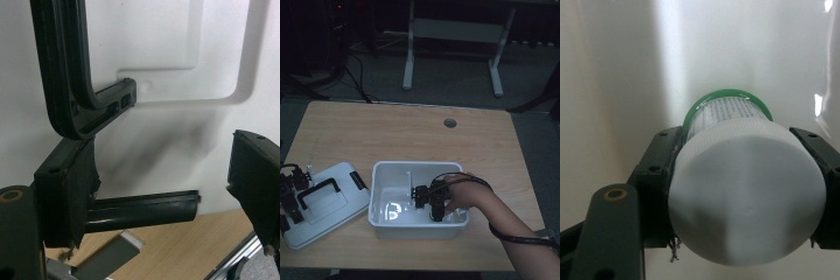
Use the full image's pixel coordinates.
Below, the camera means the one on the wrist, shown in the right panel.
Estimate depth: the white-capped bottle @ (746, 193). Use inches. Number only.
2.8

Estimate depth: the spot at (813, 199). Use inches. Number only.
2.9

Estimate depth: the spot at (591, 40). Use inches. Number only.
4.6

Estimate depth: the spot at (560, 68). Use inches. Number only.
4.8

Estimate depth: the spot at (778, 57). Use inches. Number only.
4.7

